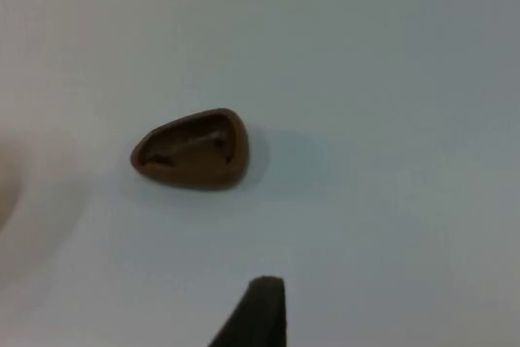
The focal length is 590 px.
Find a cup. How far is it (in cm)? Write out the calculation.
Location: (191, 150)
Endpoints: (134, 149), (249, 149)
Apparent size = 249 - 134 = 115 px
Actual size: about 9.6 cm
Distance = focal length * actual size / apparent size = 590 * 9.6 / 115 = 49.3 cm
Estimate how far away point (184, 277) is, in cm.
43.5
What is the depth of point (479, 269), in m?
0.430
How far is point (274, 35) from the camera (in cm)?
60.9
